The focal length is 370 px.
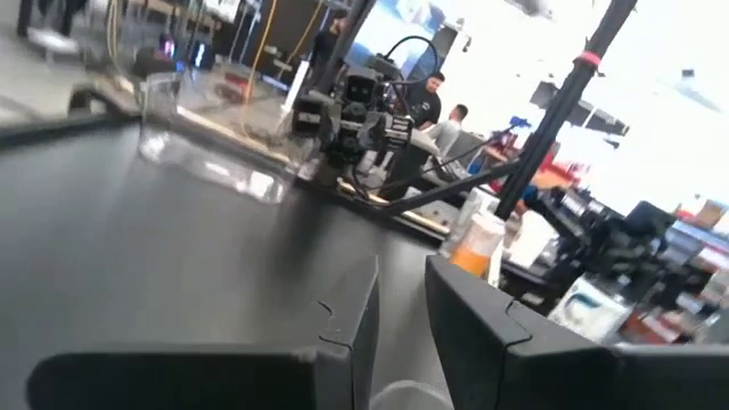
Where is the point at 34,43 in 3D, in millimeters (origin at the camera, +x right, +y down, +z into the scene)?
(-2800, -1395, 3079)

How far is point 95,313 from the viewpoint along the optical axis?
276mm

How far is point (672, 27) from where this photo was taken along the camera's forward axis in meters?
3.577

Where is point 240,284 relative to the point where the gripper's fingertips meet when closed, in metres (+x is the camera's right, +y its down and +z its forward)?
(-0.142, 0.059, 0.275)

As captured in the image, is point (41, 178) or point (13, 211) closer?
point (13, 211)

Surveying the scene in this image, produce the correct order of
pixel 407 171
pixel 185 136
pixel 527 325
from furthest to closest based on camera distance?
1. pixel 407 171
2. pixel 185 136
3. pixel 527 325

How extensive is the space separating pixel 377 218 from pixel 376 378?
44.6cm

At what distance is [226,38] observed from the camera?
3675mm

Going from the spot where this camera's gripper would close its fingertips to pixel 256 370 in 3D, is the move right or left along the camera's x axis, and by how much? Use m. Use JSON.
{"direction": "left", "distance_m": 0.020}

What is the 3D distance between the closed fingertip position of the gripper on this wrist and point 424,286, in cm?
48.5

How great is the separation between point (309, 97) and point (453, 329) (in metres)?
0.541

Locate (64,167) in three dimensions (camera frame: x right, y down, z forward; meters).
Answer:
(-0.357, -0.049, 0.430)

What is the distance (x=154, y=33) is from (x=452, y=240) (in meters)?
3.941

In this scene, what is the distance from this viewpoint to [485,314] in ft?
0.226

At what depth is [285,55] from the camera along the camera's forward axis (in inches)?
149.56

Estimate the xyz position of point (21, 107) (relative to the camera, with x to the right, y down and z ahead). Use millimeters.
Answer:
(-2176, -641, 2296)

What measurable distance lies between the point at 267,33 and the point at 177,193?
375.2cm

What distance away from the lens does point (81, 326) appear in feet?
0.859

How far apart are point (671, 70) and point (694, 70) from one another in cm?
18.5

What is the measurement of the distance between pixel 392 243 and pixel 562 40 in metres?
3.758

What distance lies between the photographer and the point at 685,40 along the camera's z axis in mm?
3575

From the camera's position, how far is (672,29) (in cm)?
358.0

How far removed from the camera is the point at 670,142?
3761 mm

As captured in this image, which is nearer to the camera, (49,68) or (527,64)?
(49,68)

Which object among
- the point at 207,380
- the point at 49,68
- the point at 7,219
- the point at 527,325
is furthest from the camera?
the point at 49,68

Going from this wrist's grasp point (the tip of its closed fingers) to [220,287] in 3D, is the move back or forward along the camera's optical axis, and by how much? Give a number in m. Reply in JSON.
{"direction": "forward", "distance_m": 0.255}

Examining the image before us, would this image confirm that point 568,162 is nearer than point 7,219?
No
